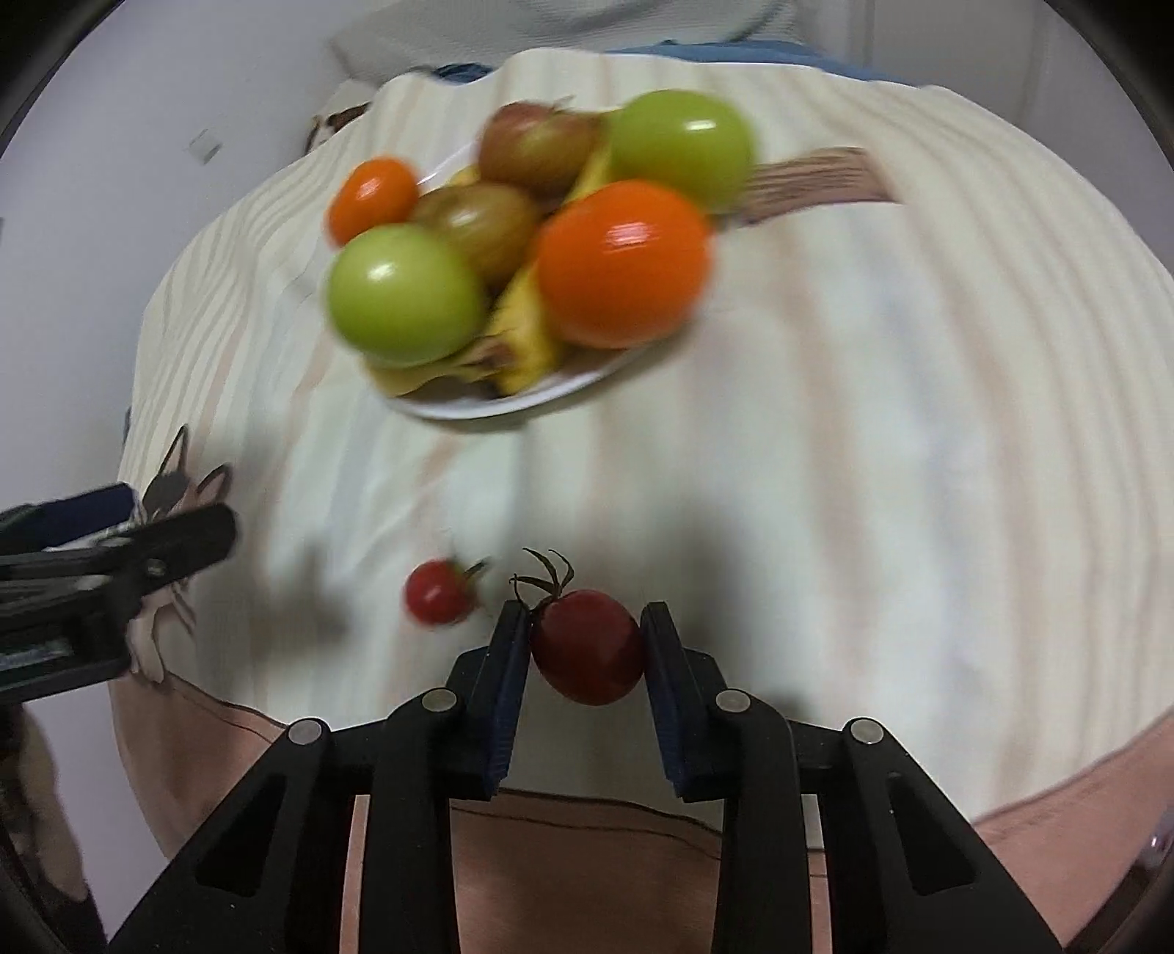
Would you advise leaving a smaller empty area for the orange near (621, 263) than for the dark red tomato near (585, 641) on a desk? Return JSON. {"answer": "no"}
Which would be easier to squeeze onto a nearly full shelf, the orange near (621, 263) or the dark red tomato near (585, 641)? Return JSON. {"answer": "the dark red tomato"}
